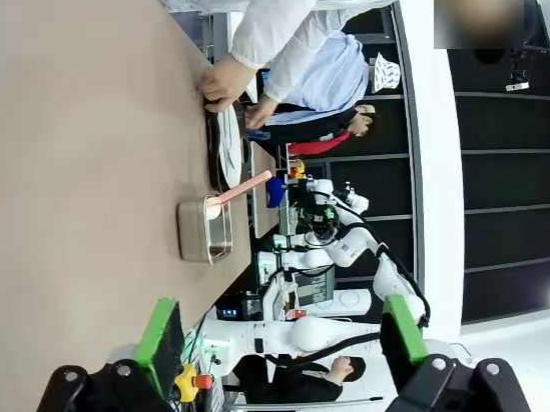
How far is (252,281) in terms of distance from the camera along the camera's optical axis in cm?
217.9

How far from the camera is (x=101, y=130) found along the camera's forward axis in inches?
15.53

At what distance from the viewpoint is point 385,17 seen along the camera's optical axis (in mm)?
4425

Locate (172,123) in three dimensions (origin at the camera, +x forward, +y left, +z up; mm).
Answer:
(625, 183, 148)

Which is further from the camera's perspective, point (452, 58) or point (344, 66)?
point (452, 58)

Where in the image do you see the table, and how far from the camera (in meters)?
[49,158], 0.299 meters

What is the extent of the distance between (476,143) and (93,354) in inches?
194.12

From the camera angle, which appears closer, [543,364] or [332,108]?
[332,108]

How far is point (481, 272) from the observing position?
4.38 meters

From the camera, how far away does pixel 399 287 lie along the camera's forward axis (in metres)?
1.22

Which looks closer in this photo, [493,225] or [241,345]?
[241,345]

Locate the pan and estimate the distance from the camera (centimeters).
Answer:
(203, 231), 60.2 centimeters

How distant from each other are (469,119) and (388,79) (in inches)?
112.10

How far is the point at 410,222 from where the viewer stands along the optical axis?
4799 millimetres

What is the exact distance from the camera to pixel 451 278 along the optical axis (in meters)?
4.42

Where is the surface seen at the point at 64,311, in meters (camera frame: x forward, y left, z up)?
(0.301, 0.203, -0.102)

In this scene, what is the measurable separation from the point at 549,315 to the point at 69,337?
5.98m

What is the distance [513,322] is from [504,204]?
1.72 meters

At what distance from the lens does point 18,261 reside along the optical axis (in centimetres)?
24.8
